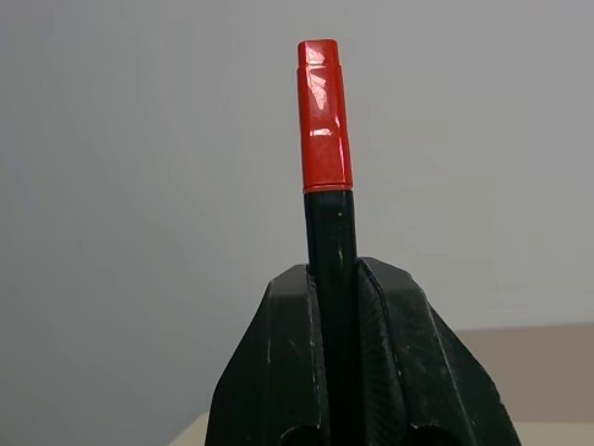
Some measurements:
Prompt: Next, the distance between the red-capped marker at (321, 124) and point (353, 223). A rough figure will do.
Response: Approx. 0.02 meters

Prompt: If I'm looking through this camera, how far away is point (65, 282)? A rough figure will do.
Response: Approx. 0.76 meters

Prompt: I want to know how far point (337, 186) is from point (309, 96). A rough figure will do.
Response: Approx. 0.02 meters

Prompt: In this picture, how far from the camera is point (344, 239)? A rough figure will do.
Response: Approx. 0.09 meters

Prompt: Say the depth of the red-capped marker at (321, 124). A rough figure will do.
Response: Approx. 0.10 meters

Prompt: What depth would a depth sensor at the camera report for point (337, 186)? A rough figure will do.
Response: Approx. 0.10 meters

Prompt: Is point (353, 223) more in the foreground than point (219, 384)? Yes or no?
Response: No

